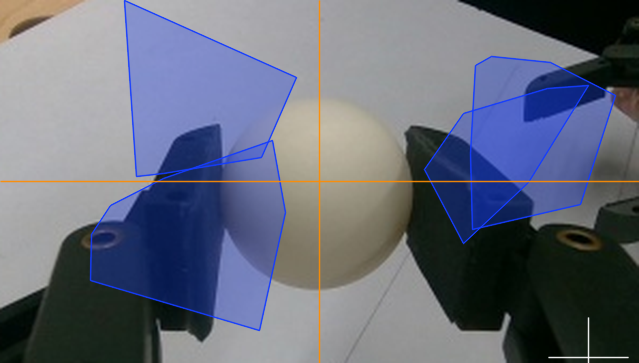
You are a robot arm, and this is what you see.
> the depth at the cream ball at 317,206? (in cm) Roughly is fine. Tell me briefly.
Approximately 10 cm.
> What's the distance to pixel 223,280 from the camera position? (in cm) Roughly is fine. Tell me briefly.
Roughly 22 cm.
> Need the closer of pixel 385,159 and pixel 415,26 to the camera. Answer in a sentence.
Pixel 385,159 is the nearer one.
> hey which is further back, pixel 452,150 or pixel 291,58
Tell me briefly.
Farther: pixel 291,58
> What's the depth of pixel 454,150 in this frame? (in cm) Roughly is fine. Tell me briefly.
Close to 10 cm.
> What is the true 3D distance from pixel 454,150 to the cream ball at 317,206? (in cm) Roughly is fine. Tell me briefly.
Straight line: 3 cm.
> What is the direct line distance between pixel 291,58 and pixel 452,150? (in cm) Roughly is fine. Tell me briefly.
Around 26 cm, point to point.
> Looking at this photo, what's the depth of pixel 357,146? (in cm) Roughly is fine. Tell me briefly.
About 10 cm from the camera.
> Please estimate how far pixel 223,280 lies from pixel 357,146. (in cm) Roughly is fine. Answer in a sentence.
They're about 14 cm apart.
